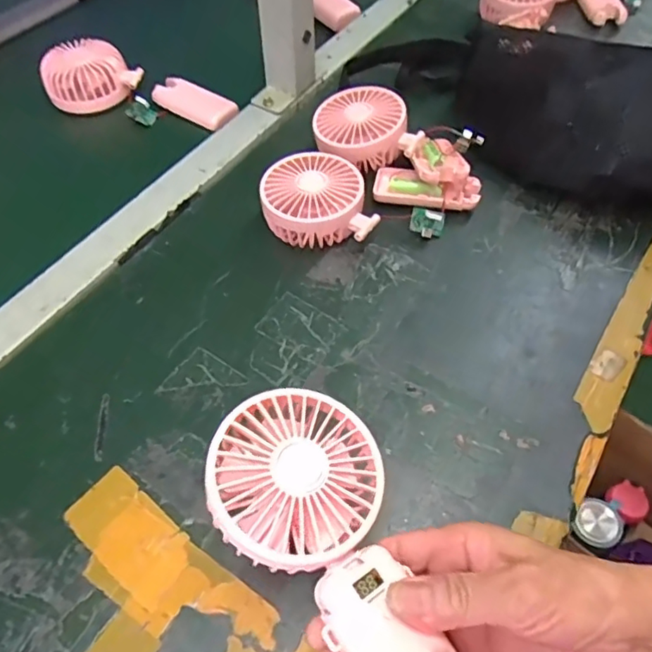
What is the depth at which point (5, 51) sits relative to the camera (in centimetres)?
70.3

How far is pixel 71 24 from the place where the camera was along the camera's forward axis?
736 mm

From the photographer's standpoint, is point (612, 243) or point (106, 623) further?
point (612, 243)

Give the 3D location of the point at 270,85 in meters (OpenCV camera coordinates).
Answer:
(-0.061, -0.260, 0.608)

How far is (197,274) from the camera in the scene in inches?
18.84

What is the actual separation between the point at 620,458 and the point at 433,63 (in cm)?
63.2

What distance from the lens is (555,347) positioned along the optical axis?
421mm

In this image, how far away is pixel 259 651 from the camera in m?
0.313

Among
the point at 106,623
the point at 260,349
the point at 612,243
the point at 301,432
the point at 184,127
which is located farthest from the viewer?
the point at 184,127

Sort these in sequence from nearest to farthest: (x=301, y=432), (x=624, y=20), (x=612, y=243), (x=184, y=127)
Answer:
(x=301, y=432) < (x=612, y=243) < (x=184, y=127) < (x=624, y=20)

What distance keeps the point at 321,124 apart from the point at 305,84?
10.7cm

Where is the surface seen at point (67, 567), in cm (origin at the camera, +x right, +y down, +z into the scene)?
(-15.7, 14.7, 34.2)

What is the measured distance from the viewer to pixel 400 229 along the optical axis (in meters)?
0.487

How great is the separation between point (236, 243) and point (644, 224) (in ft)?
1.184

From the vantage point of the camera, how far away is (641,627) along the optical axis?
0.250 meters

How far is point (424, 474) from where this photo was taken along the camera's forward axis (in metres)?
0.370

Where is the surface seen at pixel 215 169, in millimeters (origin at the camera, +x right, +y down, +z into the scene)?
(-107, -153, 547)

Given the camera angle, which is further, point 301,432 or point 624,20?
point 624,20

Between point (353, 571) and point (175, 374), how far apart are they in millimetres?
214

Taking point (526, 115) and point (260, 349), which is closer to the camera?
point (260, 349)

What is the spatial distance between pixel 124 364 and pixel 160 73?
0.521 metres

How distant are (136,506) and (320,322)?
7.32 inches

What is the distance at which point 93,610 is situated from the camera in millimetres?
327
